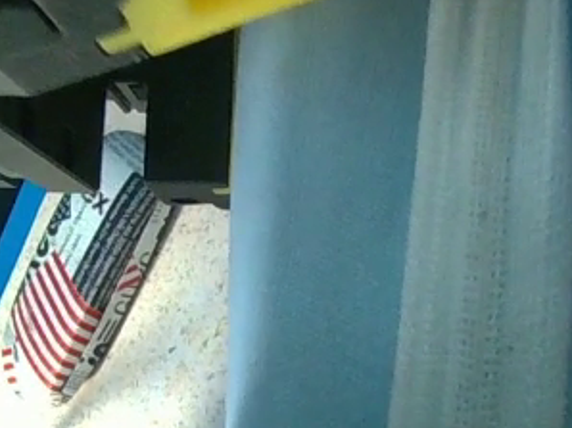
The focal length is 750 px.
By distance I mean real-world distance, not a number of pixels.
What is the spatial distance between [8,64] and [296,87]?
1.25 inches

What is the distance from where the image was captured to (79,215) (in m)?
0.407

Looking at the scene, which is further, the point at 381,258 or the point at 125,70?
the point at 125,70

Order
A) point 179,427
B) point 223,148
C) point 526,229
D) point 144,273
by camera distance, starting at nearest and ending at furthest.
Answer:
1. point 526,229
2. point 223,148
3. point 179,427
4. point 144,273

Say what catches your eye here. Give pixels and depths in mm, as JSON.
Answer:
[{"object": "flag-printed card", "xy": [71, 292], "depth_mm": 403}, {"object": "pouch", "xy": [311, 283], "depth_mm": 92}]

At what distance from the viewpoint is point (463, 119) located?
0.087m

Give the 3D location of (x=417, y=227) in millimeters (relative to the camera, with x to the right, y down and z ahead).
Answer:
(16, 2, 89)

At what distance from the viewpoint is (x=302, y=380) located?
0.090 m

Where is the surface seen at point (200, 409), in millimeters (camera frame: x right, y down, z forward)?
(-39, 91, 348)

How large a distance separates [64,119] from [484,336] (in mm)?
71

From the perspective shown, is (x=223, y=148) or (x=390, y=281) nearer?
(x=390, y=281)

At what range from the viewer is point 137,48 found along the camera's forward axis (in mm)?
83

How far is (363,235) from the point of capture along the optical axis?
9.1cm

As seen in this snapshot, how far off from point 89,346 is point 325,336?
0.342 meters

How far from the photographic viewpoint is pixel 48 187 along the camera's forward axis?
0.129m

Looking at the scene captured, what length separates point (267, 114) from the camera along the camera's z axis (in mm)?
94

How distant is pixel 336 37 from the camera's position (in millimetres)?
91
